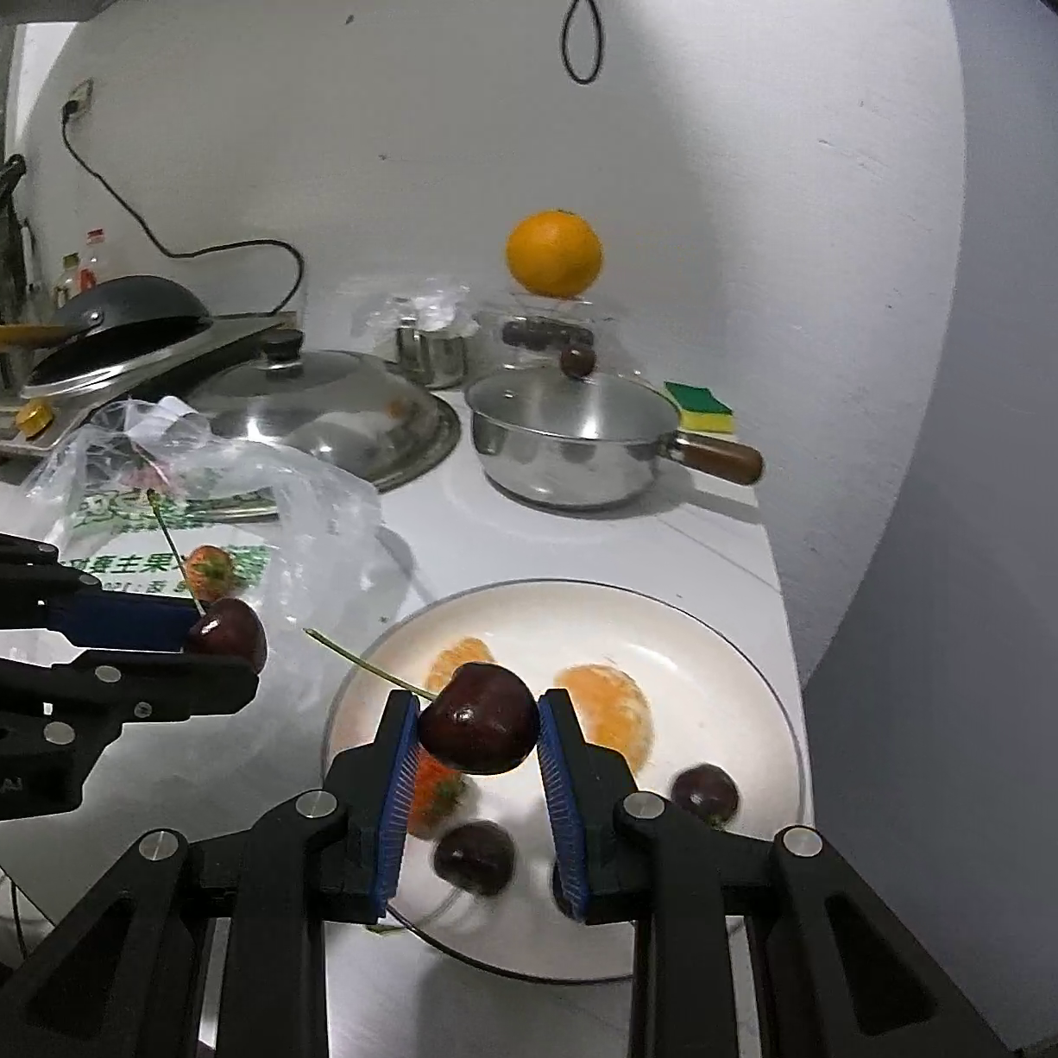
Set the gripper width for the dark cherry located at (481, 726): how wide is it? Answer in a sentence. Side to side, the width of the dark cherry located at (481, 726) is about 0.024 m.
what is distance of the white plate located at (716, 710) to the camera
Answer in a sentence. The white plate located at (716, 710) lies at roughly 0.217 m from the camera.
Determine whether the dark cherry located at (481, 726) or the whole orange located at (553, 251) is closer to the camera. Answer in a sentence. When the dark cherry located at (481, 726) and the whole orange located at (553, 251) are compared by distance to the camera, the closer is the dark cherry.
